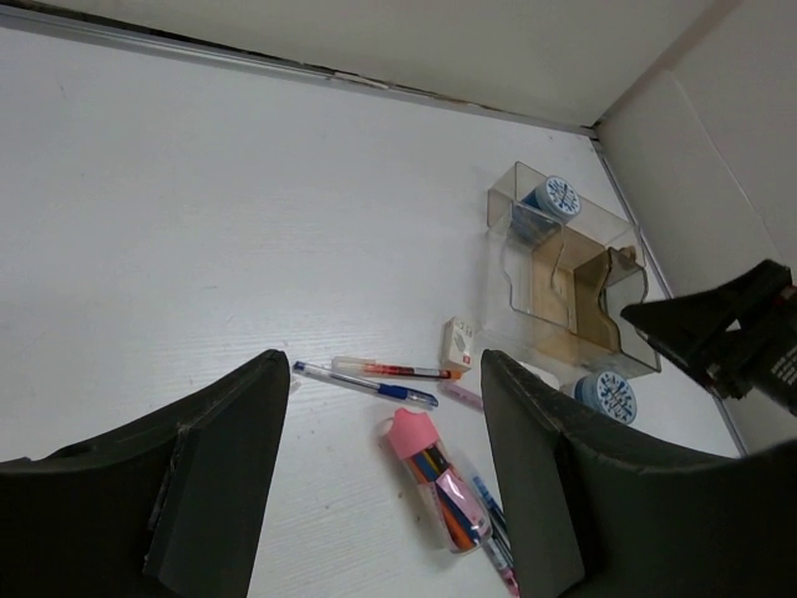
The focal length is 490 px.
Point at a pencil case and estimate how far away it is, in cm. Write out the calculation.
Pixel: (461, 516)
Opposite edges: (401, 409), (476, 547)
Span in pixels = √((476 − 401)² + (547 − 409)²) = 157 px
Real span ≈ 13.2 cm
Depth = focal length × real span ÷ span in pixels = 490 × 13.2 ÷ 157 = 41.2 cm
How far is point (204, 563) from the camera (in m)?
0.09
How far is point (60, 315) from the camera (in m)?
0.37
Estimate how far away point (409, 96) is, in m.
0.69
